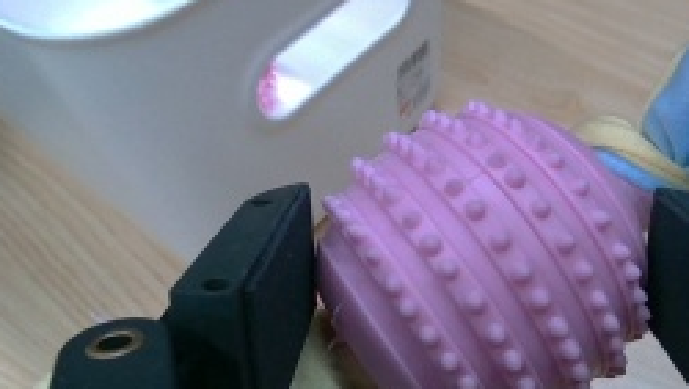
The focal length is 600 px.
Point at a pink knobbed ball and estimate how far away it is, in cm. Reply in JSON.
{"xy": [483, 296], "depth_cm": 8.2}
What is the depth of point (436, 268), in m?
0.083
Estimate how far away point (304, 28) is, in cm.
20.5
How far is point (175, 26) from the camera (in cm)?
16.3
